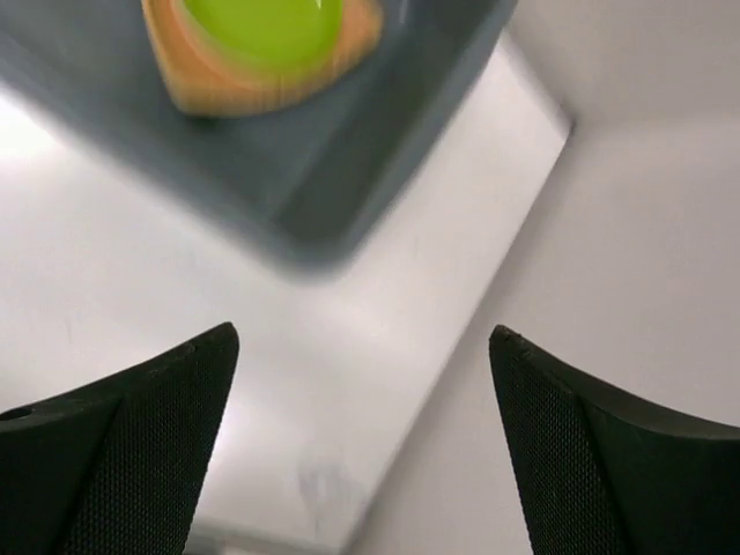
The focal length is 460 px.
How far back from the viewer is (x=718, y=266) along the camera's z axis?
19.03 inches

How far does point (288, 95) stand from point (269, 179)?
8.7cm

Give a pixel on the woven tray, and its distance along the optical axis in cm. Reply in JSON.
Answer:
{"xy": [204, 88], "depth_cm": 37.6}

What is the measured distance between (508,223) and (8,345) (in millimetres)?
586

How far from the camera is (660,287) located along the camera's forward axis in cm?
51.8

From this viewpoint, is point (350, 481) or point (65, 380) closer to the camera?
point (65, 380)

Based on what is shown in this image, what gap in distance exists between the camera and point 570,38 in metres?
0.540

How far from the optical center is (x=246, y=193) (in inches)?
17.87

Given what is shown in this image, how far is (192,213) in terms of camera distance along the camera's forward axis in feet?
1.429

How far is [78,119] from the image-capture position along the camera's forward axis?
0.377 meters

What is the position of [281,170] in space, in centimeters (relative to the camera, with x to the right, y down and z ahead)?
(-10.2, -10.7, 46.8)

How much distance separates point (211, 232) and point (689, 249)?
0.527 meters

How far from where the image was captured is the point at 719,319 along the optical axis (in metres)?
0.458

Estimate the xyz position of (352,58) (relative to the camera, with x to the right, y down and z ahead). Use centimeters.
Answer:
(-3.1, -23.3, 48.7)

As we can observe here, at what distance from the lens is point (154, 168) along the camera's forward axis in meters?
0.412

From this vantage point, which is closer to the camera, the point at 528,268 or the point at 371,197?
the point at 371,197

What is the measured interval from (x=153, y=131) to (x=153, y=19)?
0.092 m

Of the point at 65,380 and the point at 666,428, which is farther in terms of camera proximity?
the point at 65,380
